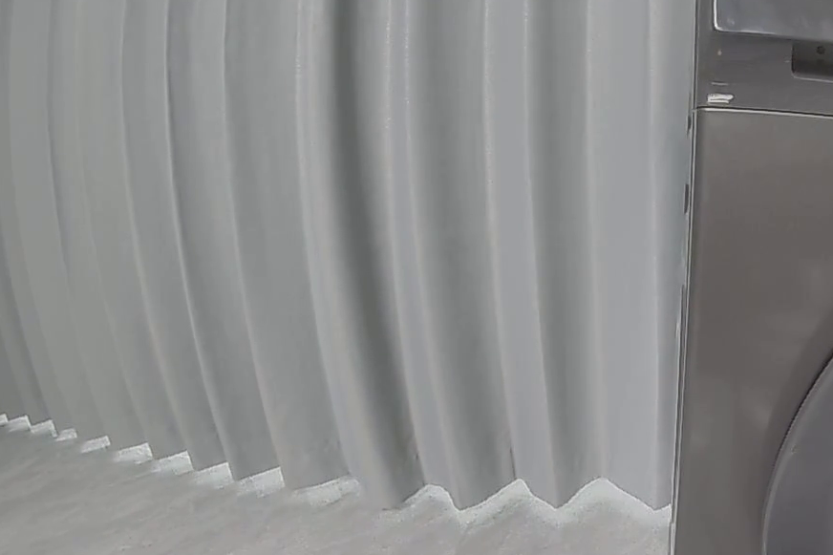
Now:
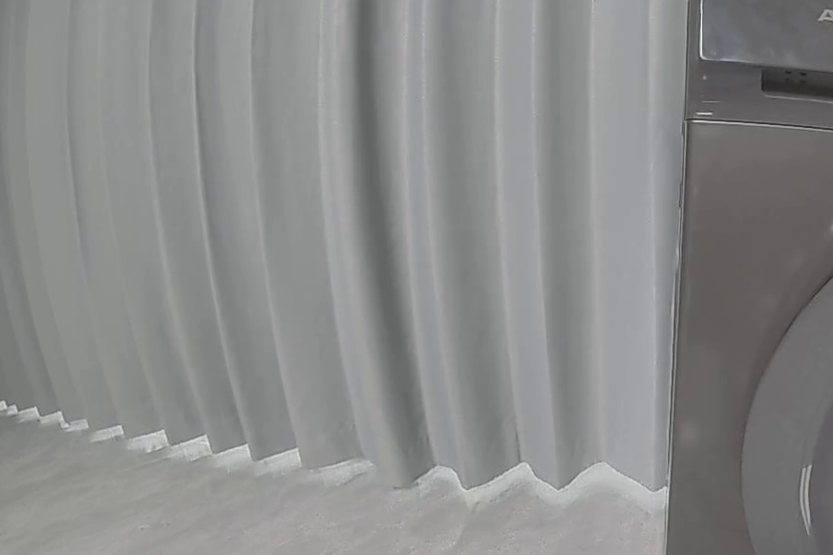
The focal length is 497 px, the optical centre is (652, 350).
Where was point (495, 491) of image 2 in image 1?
[488, 512]
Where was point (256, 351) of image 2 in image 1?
[237, 364]
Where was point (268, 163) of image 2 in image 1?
[244, 166]
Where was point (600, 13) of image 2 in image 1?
out of view
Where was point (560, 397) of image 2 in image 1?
[555, 415]
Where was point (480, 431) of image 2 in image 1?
[472, 449]
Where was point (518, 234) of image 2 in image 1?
[508, 240]
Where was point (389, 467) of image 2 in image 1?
[376, 487]
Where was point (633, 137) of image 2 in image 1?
[633, 133]
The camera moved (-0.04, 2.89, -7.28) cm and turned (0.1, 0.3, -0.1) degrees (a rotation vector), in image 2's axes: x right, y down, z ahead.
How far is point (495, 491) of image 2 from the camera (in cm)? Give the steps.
Same point in image 1: (488, 512)
Lens distortion: too large to triangulate
Depth ≈ 106.1 cm
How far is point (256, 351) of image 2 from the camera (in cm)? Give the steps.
Same point in image 1: (237, 364)
Lens distortion: too large to triangulate
Depth ≈ 96.4 cm
